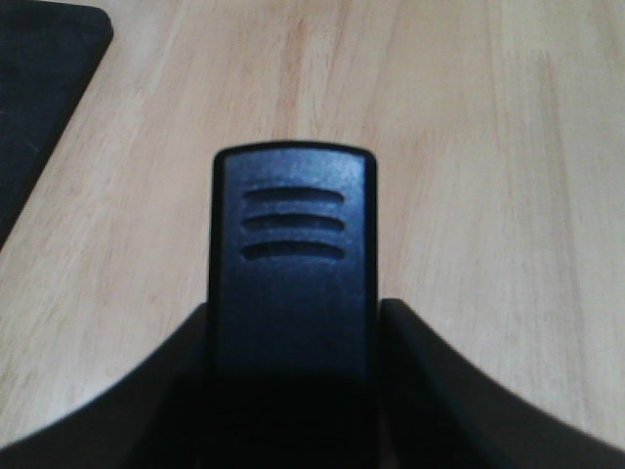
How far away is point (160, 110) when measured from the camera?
0.713 feet

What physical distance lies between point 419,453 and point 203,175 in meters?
0.138

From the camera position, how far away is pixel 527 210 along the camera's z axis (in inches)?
7.12

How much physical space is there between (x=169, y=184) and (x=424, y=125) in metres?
0.109

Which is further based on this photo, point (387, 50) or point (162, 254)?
point (387, 50)

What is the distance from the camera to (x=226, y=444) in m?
0.085

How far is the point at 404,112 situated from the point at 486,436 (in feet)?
0.529

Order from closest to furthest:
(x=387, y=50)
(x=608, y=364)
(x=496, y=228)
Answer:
1. (x=608, y=364)
2. (x=496, y=228)
3. (x=387, y=50)

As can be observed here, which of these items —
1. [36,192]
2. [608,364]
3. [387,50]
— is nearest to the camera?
[608,364]

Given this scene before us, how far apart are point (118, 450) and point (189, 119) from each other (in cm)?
17.1

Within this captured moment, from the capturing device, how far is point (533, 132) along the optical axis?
0.649 feet

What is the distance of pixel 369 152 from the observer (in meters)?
0.092

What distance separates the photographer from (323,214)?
3.54 inches

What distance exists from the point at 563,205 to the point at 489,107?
0.169ft

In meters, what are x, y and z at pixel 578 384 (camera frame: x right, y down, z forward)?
(0.086, 0.053, 0.150)

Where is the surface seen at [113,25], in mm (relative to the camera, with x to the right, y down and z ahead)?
(-96, -96, 249)

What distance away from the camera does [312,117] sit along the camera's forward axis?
20.9 centimetres

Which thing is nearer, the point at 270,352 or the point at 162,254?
the point at 270,352

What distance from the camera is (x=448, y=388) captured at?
0.078 metres

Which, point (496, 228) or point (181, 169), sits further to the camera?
point (181, 169)

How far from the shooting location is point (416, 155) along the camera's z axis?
196mm

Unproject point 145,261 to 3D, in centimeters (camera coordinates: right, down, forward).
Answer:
(-5.8, 1.8, 18.1)
